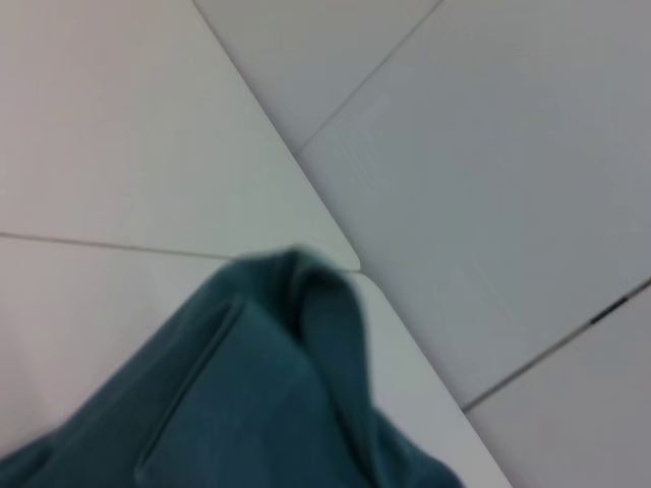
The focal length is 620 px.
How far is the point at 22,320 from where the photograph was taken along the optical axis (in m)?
0.339

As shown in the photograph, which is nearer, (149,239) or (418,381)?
(149,239)

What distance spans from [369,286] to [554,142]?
252 mm

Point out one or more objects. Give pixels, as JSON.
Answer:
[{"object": "shirt", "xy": [253, 385]}]

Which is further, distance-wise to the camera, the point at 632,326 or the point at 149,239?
the point at 632,326

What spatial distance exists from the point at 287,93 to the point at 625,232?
462mm

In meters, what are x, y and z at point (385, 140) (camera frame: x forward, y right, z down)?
(0.765, 0.082, -0.133)

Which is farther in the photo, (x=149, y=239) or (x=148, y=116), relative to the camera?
(x=148, y=116)

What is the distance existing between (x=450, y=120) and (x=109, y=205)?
0.418m

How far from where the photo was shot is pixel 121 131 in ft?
1.803

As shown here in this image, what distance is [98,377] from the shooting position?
1.143 ft

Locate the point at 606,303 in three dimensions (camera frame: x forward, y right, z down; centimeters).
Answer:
(61.8, 28.4, 5.5)

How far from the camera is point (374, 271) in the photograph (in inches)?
29.90

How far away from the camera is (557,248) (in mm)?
646

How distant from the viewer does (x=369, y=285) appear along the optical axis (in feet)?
2.360

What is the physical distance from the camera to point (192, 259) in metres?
0.494

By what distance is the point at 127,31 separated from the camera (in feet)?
2.341

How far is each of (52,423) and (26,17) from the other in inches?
16.31
